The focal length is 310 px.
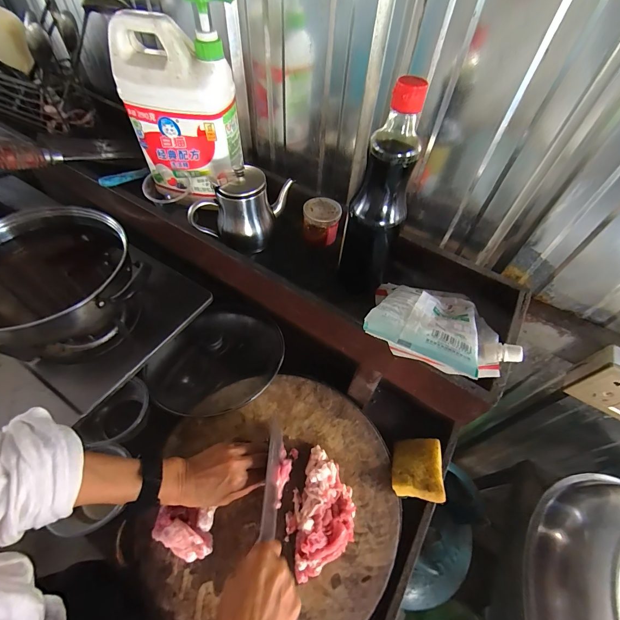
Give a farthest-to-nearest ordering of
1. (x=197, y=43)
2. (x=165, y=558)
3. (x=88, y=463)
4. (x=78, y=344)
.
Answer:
(x=78, y=344)
(x=165, y=558)
(x=197, y=43)
(x=88, y=463)

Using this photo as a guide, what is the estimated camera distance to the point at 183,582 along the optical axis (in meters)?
0.397

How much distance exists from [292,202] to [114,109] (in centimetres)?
46.8

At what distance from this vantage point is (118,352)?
55.1 centimetres

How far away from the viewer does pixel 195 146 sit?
0.436m

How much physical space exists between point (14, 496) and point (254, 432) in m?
0.304

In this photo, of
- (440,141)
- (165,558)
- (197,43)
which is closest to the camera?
(197,43)

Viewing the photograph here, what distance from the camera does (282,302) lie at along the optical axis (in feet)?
1.372

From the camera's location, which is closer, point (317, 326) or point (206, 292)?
point (317, 326)

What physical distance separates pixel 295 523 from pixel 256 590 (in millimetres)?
144

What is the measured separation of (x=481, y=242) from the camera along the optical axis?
1.544 feet

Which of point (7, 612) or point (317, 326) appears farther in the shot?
point (317, 326)

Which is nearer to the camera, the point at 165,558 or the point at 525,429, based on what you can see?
the point at 165,558

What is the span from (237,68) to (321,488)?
644mm

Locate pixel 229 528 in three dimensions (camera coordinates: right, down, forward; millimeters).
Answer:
(-113, 305, 433)

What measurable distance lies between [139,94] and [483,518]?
89.1 cm

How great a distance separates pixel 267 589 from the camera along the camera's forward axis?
300 millimetres

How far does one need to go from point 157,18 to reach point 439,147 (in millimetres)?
414

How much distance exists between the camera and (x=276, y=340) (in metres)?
0.687

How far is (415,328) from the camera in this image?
31.9 cm

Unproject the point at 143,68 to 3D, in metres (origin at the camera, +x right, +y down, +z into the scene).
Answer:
(-0.206, -0.300, 0.387)

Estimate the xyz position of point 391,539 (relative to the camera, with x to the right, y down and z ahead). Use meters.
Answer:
(0.113, 0.320, 0.434)

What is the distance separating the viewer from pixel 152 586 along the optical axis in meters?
0.393
